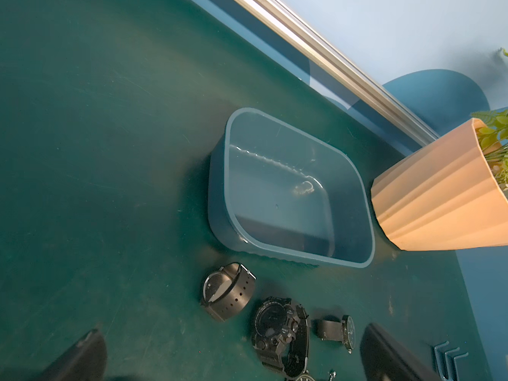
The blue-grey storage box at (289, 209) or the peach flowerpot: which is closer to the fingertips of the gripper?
The blue-grey storage box
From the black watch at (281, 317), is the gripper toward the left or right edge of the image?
Left
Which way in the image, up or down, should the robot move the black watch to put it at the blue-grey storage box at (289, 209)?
Up
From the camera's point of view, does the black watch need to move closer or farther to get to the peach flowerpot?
Farther
